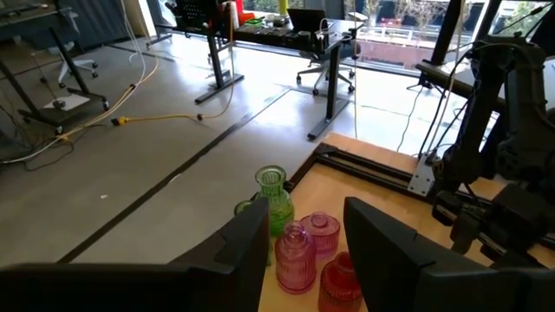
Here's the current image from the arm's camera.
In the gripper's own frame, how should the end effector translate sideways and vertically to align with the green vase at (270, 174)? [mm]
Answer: left: 26, down: 122
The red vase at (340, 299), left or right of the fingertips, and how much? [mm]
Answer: right: 67
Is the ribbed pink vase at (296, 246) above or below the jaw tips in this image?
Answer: below
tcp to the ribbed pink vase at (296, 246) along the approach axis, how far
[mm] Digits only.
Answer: 223
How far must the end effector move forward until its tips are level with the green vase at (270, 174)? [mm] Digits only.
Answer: 318
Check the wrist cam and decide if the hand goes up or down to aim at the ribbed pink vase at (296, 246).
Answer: down
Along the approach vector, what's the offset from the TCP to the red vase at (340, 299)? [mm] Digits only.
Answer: 180
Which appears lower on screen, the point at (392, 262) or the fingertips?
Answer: the point at (392, 262)
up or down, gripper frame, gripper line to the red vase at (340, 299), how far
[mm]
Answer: down: 238
